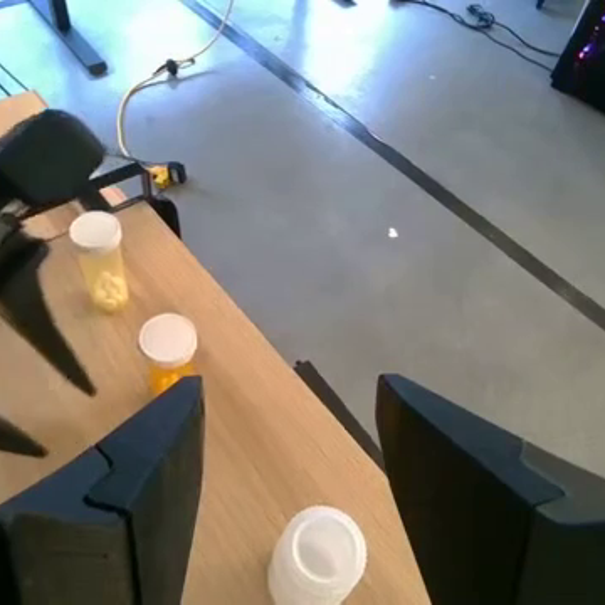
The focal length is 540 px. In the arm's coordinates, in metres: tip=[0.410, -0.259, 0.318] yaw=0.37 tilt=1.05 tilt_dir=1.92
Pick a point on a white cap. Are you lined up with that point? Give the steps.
White cap: pixel (167, 336)
Where the gripper would land, going straight down: (254, 593)
Gap right in the picture: about -0.043 m
Gap up in the picture: about 0.093 m
Picture right, in the arm's axes = (cos(yaw), sin(yaw)) = (cos(0.37), sin(0.37)) = (0.932, 0.362)
Picture up, in the arm's axes = (-sin(yaw), cos(yaw)) = (-0.362, 0.932)
Move = gap right * picture right + gap up * picture up = -0.043 * (0.932, 0.362) + 0.093 * (-0.362, 0.932) = (-0.074, 0.071) m
New position = tip + move = (0.410, -0.259) + (-0.074, 0.071) = (0.336, -0.188) m
Length of the move = sqrt((-0.074)^2 + 0.071^2) = 0.103 m
Lined up (within 0.02 m)? 0.103 >= 0.02, so no
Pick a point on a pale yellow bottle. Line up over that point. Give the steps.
Pale yellow bottle: pixel (96, 226)
Where the gripper would land, going straight down: (254, 593)
Gap right in the picture: about -0.087 m
Gap up in the picture: about 0.162 m
Picture right, in the arm's axes = (cos(yaw), sin(yaw)) = (cos(0.37), sin(0.37)) = (0.932, 0.362)
Picture up, in the arm's axes = (-sin(yaw), cos(yaw)) = (-0.362, 0.932)
Move = gap right * picture right + gap up * picture up = -0.087 * (0.932, 0.362) + 0.162 * (-0.362, 0.932) = (-0.140, 0.119) m
New position = tip + move = (0.410, -0.259) + (-0.140, 0.119) = (0.270, -0.140) m
Length of the move = sqrt((-0.140)^2 + 0.119^2) = 0.184 m
Lined up before moving (within 0.02 m)? 0.184 >= 0.02, so no
